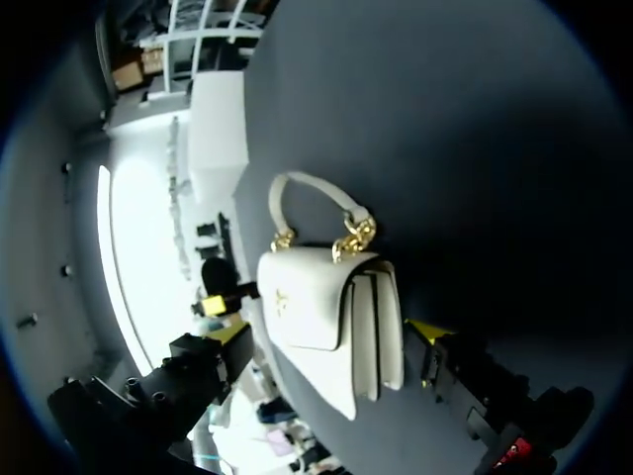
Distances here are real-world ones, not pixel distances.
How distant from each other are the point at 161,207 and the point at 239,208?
170.4cm

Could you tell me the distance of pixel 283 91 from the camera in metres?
0.24

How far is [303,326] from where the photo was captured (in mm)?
155

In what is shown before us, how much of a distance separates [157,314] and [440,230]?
2583mm

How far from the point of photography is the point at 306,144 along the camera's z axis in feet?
0.70

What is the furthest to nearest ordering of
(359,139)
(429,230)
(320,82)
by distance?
(320,82)
(359,139)
(429,230)

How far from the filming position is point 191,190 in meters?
1.71

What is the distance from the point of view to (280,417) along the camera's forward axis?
199.1 cm

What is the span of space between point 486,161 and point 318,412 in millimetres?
567

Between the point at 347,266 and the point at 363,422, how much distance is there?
0.27 m

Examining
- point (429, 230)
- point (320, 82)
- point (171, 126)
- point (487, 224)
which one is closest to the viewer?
point (487, 224)

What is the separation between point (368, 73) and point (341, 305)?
168mm

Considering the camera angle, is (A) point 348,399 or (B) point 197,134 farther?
(B) point 197,134

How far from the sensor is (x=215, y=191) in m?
0.58

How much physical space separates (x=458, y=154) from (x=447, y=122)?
0.065 feet

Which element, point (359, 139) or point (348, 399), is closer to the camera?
point (348, 399)

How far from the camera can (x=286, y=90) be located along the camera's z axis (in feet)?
0.75

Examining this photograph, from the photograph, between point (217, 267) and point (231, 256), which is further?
point (231, 256)

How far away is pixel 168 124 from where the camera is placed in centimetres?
202.6

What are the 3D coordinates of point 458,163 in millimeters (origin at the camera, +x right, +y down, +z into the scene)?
(70, -43, 89)

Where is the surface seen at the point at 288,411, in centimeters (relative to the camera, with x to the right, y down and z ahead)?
(-51.4, 219.9, 212.0)

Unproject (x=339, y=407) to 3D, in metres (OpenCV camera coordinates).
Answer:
(0.011, 0.134, 0.136)

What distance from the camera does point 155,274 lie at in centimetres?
162.6
